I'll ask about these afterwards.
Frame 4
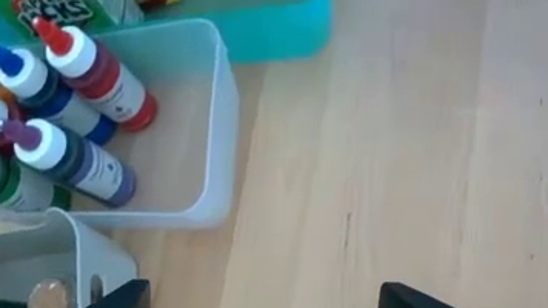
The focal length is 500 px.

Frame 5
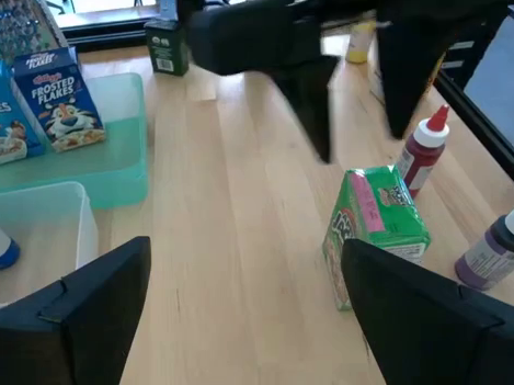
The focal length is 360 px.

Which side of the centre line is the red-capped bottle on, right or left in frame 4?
left
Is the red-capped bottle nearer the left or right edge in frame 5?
right
